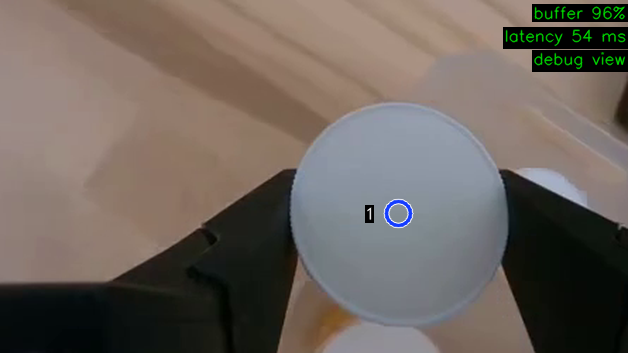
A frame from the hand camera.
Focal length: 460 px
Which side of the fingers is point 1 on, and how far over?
Best guess: 0.3 cm to the left.

